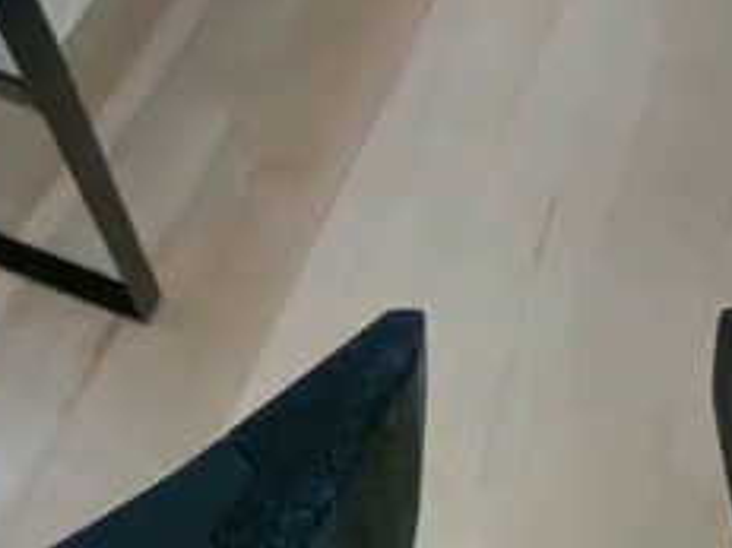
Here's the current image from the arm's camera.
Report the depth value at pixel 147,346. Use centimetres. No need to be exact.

Around 36 cm

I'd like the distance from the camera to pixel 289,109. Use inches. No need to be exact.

Around 15 in

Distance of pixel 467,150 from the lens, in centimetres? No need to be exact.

Around 39 cm

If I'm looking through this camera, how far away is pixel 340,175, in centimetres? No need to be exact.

Around 38 cm

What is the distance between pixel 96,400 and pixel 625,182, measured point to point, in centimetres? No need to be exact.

Around 20 cm

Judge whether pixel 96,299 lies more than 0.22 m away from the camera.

Yes

